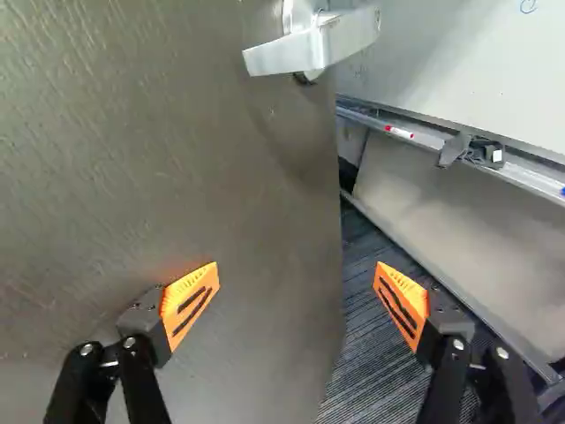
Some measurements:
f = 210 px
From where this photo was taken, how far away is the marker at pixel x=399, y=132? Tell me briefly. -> Along the camera's viewing axis, the marker at pixel x=399, y=132 is 73.2 cm out.
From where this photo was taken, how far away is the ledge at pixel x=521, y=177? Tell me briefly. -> Along the camera's viewing axis, the ledge at pixel x=521, y=177 is 47.2 cm out.
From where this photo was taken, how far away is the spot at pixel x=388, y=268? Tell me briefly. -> Along the camera's viewing axis, the spot at pixel x=388, y=268 is 16.1 cm out.
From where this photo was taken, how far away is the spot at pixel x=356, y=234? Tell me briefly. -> Along the camera's viewing axis, the spot at pixel x=356, y=234 is 129.9 cm out.
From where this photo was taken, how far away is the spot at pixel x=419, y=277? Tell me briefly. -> Along the camera's viewing axis, the spot at pixel x=419, y=277 is 103.6 cm out.
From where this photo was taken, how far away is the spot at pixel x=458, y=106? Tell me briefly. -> Along the camera's viewing axis, the spot at pixel x=458, y=106 is 57.9 cm out.
